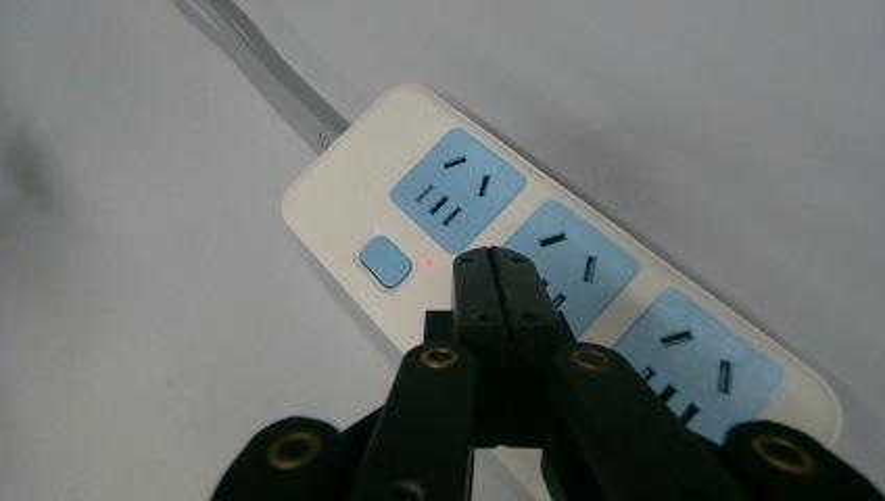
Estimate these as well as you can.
Q: Could you tell me the width of the small blue switch @ column 385, row 259, in cm? Digits only.
A: 1.1
Q: At what distance from the camera does the tiny red light @ column 428, row 261 appear, in cm? Digits only.
A: 14.1
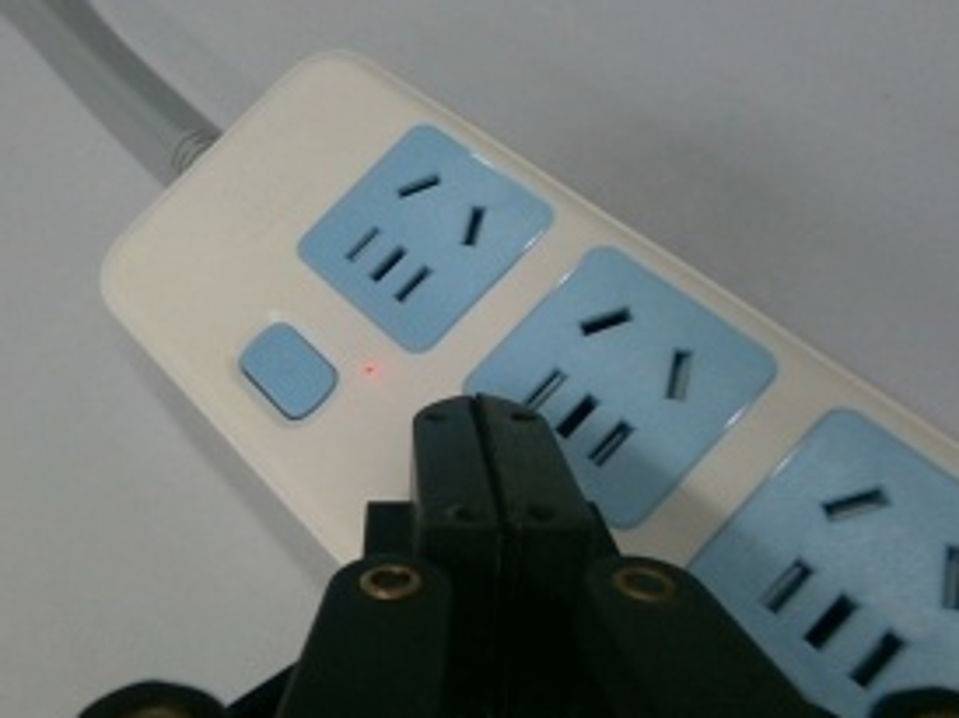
Q: Could you tell me the width of the blue switch button @ column 288, row 369, in cm? Digits only.
A: 1.2
Q: At what distance from the camera does the blue switch button @ column 288, row 369 appear, in cm? Digits only.
A: 12.9
